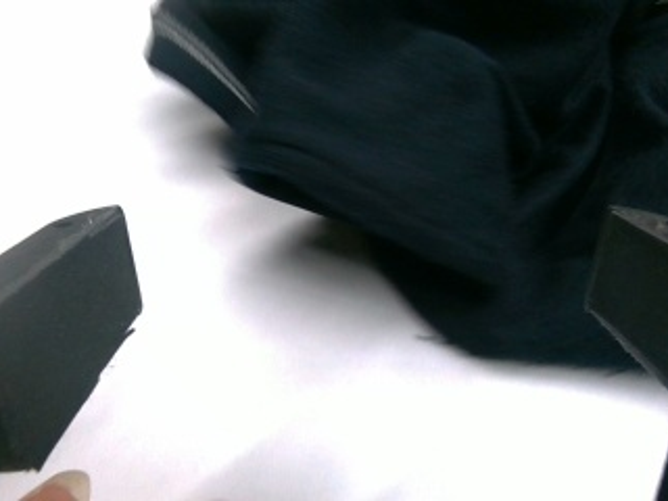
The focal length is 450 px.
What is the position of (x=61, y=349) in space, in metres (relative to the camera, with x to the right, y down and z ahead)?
(-0.040, 0.014, 0.066)

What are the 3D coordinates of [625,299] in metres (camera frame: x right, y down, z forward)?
(0.050, 0.008, 0.076)

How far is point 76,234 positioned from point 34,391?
23 mm

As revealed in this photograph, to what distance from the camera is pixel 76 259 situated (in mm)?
68

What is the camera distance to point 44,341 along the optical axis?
0.063 metres

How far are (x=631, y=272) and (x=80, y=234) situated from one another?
0.293 feet

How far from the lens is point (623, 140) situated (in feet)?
0.733

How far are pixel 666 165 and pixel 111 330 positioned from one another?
249 mm

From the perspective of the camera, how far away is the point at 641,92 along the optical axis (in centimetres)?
21.6

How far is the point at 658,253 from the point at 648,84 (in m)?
0.196

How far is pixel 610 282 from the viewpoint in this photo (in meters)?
0.080

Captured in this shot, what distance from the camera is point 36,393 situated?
0.201 feet

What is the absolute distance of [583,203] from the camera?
0.749 ft

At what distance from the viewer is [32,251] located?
0.215ft

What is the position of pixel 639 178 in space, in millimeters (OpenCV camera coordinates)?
(151, -36, 220)

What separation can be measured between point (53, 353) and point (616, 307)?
0.091m

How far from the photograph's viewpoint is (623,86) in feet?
0.726
